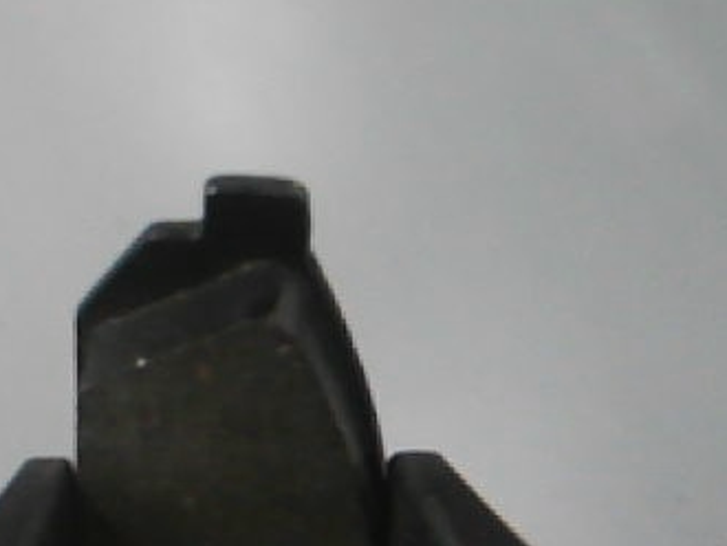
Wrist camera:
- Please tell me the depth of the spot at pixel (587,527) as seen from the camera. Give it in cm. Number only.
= 127.7
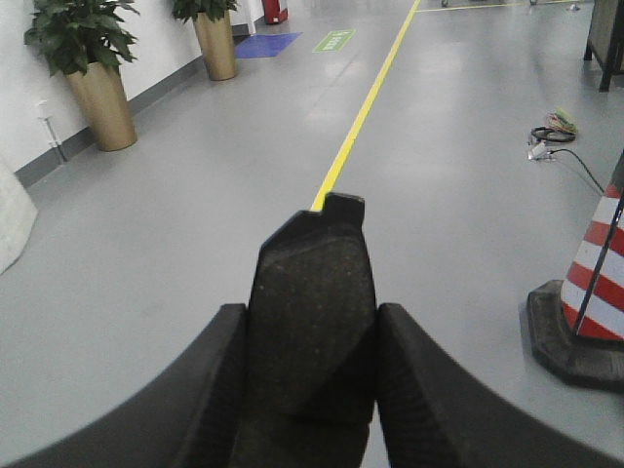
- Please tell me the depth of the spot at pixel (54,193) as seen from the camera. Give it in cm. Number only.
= 263.9
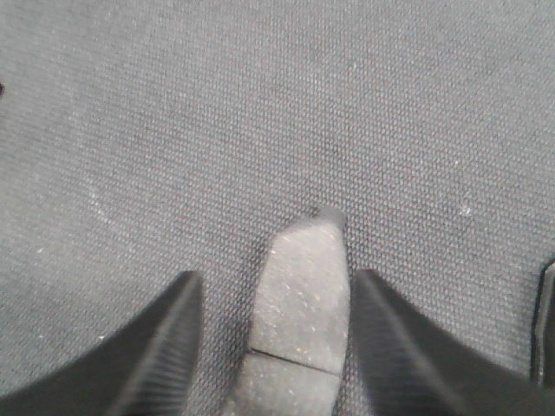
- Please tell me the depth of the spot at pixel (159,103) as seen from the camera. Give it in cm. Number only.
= 18.9
